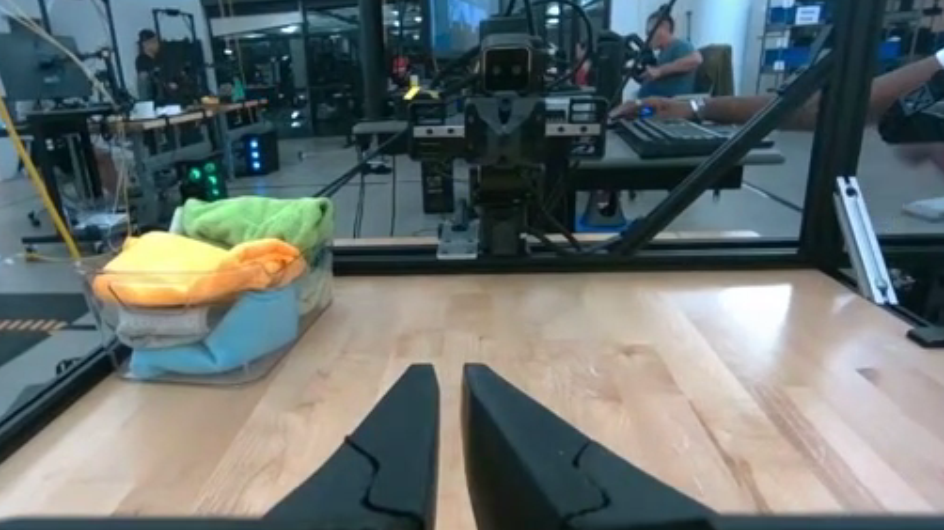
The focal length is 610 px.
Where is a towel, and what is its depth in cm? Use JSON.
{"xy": [232, 220], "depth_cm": 61.3}
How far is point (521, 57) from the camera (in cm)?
56.8
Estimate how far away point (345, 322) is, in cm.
64.2
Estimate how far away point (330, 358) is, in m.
0.565
